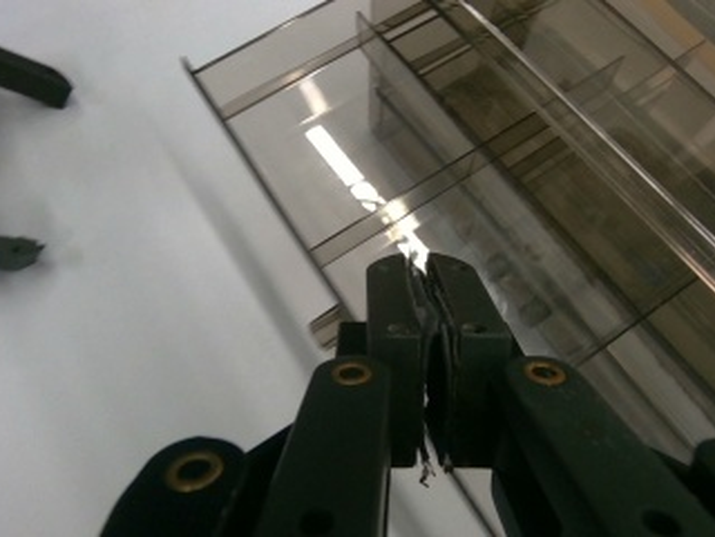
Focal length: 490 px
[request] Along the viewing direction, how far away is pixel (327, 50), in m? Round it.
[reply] 0.19
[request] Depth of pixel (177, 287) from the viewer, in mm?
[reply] 238
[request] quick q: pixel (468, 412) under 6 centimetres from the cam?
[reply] No.
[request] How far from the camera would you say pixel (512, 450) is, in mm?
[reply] 70
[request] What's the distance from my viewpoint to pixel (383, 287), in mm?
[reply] 96
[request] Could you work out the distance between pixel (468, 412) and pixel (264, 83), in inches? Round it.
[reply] 6
